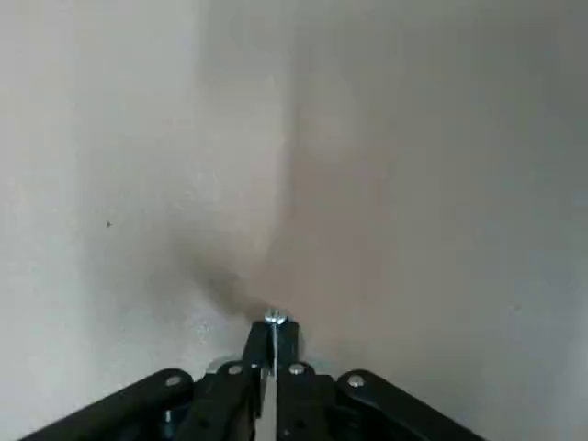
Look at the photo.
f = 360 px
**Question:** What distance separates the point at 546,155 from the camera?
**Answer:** 14.5 cm

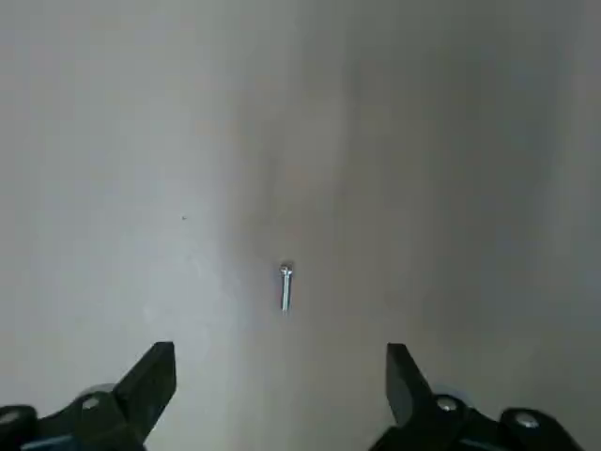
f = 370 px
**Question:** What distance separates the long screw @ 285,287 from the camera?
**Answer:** 26.6 cm

